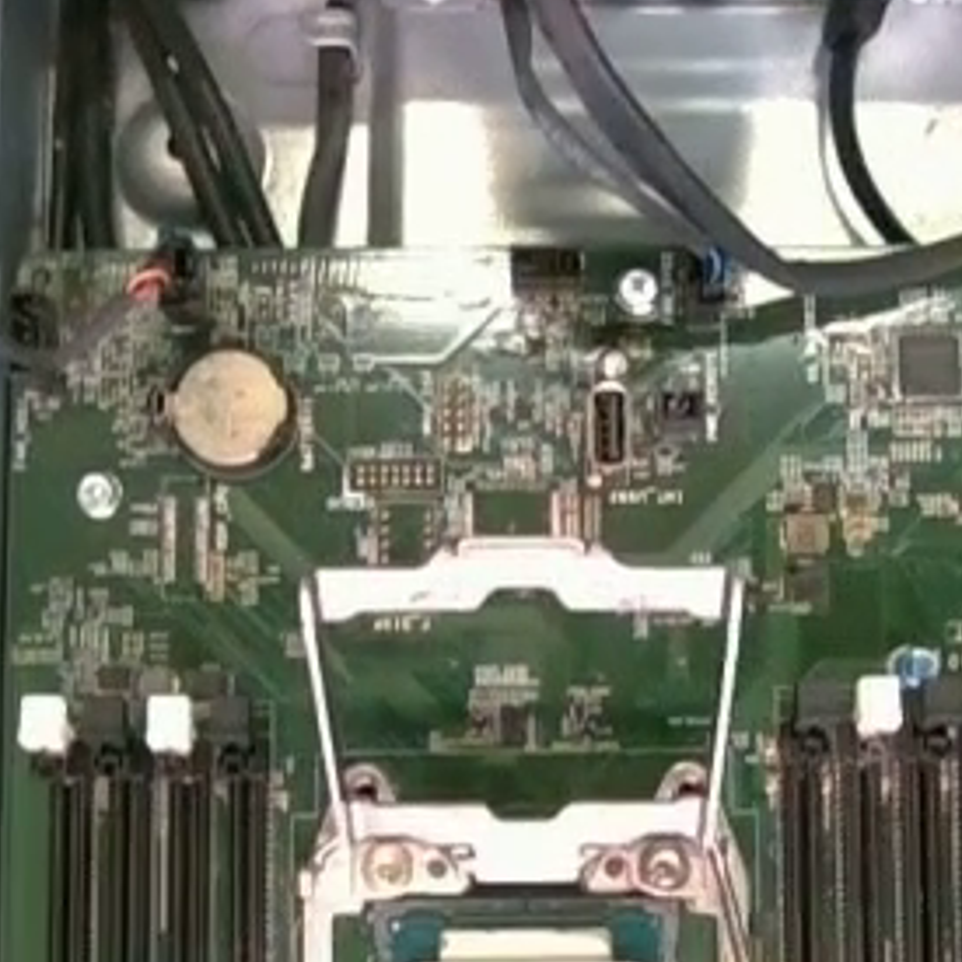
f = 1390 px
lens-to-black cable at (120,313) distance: 227 mm
